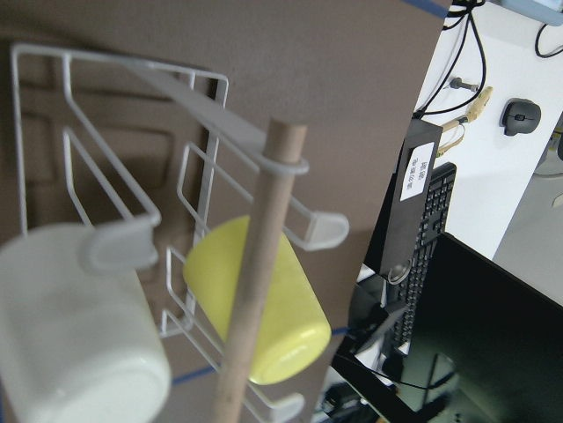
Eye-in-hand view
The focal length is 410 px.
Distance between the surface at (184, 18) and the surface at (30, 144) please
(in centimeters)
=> 12.6 cm
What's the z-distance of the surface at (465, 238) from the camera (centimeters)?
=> 93.3 cm
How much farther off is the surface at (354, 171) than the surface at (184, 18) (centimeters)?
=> 17.0 cm
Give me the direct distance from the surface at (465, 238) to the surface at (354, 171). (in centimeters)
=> 61.0 cm
